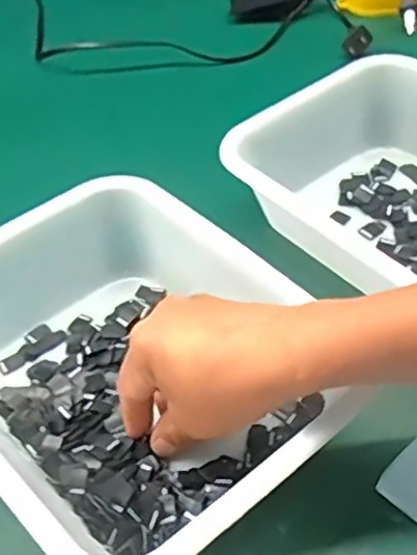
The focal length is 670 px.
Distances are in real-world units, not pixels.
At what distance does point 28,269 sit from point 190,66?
316mm

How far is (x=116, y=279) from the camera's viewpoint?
0.486 meters

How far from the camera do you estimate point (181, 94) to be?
656mm

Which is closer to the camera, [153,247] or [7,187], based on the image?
[153,247]

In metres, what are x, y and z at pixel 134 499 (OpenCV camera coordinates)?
(-0.040, 0.117, 0.346)

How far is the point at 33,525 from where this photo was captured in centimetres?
29.3

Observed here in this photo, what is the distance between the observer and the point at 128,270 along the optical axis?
0.486 metres

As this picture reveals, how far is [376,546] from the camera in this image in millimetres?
321

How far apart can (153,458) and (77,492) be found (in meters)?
0.044

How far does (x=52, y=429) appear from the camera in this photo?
0.390m

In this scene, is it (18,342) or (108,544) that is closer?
(108,544)

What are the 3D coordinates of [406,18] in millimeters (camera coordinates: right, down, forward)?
(195, -248, 687)

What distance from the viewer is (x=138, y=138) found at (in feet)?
2.047

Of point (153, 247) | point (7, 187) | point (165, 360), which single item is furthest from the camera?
point (7, 187)

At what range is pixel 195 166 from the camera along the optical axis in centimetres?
58.3

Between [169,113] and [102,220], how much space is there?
0.664ft

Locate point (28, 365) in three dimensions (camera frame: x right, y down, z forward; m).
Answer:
(-0.113, 0.058, 0.440)

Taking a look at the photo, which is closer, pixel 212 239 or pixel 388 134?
pixel 212 239

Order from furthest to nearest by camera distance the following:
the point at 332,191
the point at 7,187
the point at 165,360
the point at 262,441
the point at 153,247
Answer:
the point at 7,187 → the point at 332,191 → the point at 153,247 → the point at 262,441 → the point at 165,360

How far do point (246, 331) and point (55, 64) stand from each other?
49.0 centimetres

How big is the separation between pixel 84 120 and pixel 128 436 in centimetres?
35.8

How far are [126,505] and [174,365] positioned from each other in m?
0.088

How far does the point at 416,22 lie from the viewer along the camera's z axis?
0.681 meters
